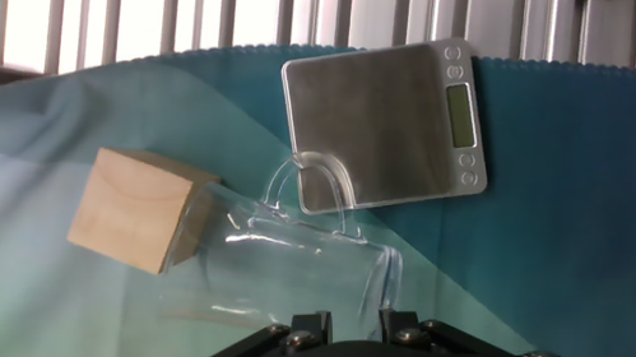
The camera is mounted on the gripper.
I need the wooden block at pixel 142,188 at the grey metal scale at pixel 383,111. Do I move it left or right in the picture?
right
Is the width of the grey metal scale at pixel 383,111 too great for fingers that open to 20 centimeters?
no
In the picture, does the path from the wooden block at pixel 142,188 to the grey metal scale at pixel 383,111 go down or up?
up
